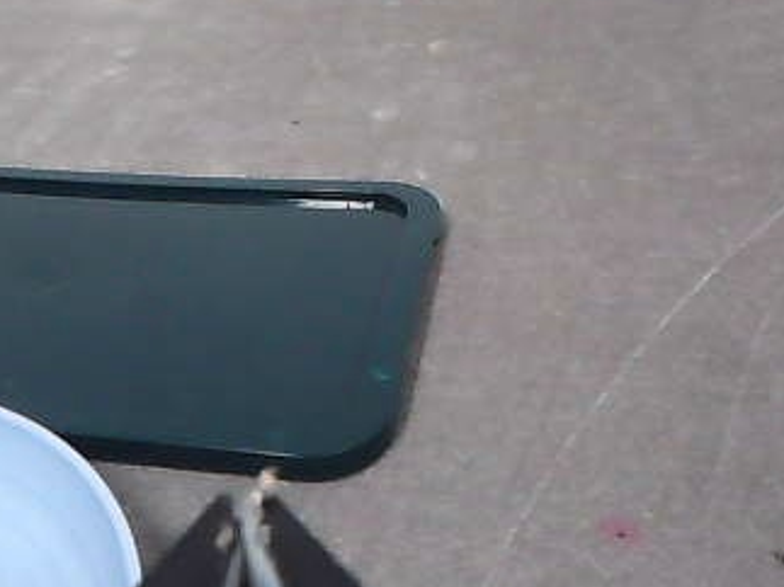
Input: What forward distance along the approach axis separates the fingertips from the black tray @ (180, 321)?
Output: 8.8 in
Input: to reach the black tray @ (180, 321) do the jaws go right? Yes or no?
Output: No
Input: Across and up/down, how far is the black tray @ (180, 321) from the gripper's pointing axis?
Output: 0.8 in left; 2.4 in down
